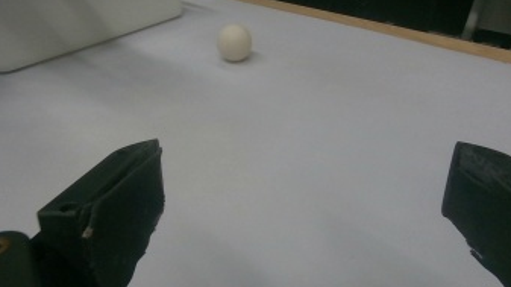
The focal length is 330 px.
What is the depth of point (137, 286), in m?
0.171
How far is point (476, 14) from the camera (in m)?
1.476
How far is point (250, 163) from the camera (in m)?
0.243
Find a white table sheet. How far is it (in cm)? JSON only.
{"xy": [308, 134], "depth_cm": 26.9}
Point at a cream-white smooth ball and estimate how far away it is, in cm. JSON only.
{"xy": [235, 38], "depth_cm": 35.5}
